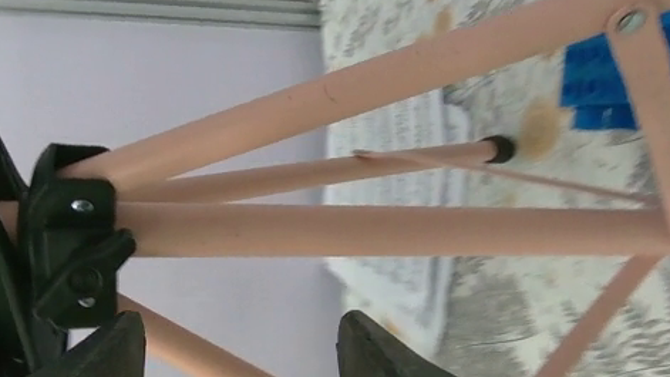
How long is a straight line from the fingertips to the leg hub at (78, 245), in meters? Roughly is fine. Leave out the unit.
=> 0.06
